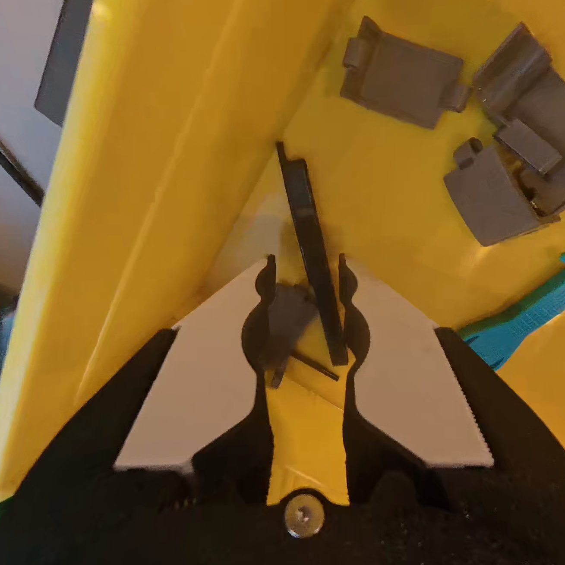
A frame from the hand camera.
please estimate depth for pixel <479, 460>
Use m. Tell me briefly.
It's roughly 0.059 metres from the lens.
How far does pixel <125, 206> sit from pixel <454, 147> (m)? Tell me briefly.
Around 0.123 metres.
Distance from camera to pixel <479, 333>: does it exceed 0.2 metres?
no
